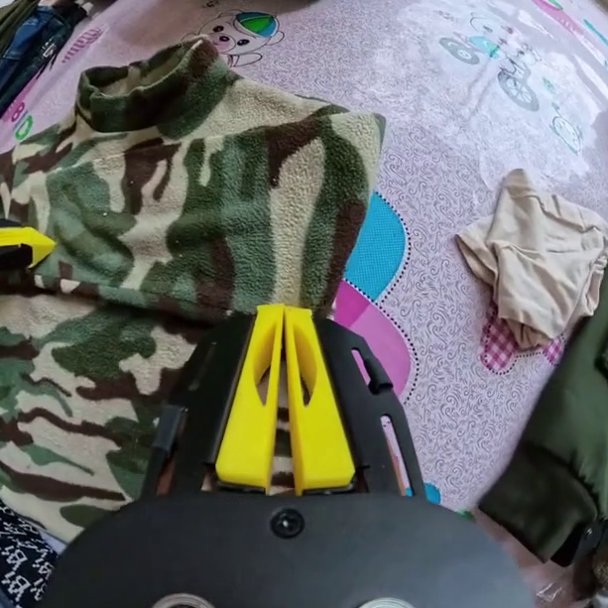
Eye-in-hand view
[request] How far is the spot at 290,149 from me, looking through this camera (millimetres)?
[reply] 207
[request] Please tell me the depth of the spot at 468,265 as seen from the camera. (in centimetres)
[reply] 22.2
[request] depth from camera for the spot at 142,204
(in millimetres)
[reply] 223
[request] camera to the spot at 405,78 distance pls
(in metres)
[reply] 0.234
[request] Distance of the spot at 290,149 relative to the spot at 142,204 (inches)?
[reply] 5.7
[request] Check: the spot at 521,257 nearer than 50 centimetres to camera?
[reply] Yes.
